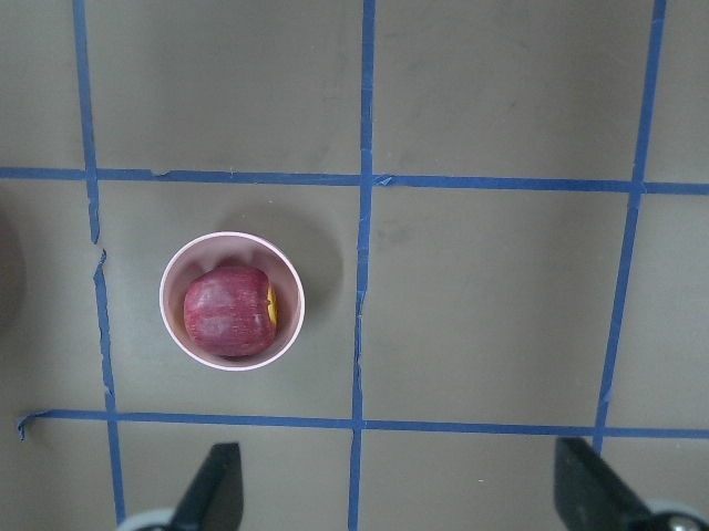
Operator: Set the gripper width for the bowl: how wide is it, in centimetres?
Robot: 11.8
